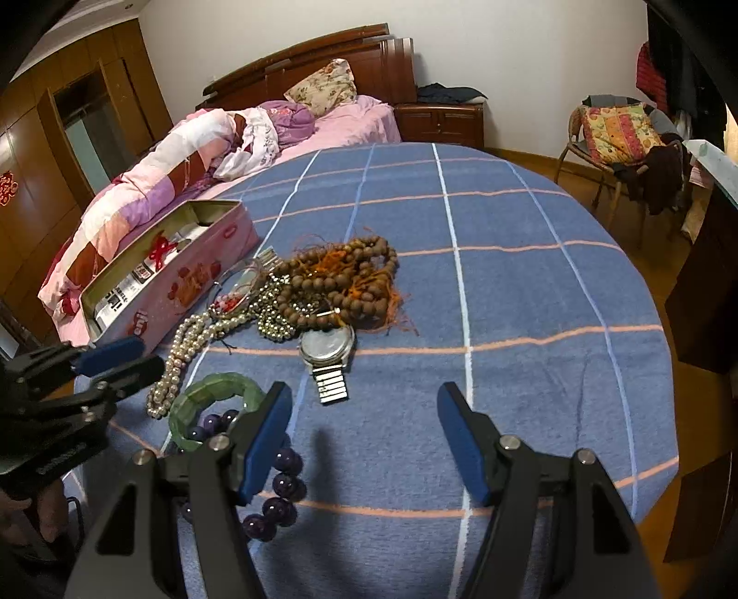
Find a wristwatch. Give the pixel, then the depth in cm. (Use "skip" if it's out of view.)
(327, 349), 16 cm
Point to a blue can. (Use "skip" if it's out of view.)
skip
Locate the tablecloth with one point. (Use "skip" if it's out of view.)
(507, 295)
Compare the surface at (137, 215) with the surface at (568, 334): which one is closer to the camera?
the surface at (568, 334)
